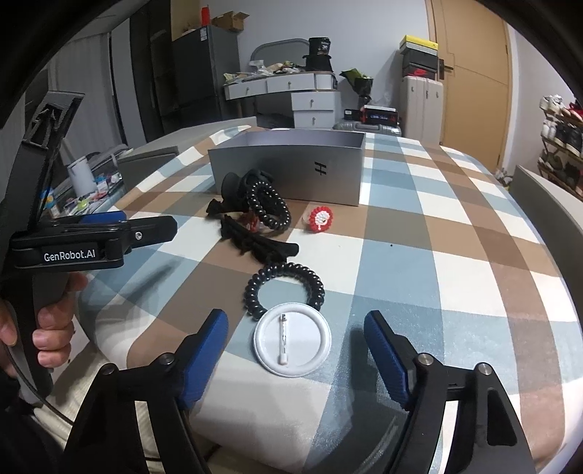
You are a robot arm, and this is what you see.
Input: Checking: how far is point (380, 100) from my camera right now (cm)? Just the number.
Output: 135.9
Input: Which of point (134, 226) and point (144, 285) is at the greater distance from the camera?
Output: point (144, 285)
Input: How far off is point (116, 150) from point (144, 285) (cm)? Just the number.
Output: 185.8
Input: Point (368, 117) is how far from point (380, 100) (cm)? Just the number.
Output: 37.4
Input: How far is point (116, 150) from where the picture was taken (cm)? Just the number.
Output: 120.0
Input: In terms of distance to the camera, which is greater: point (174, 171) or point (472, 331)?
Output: point (174, 171)
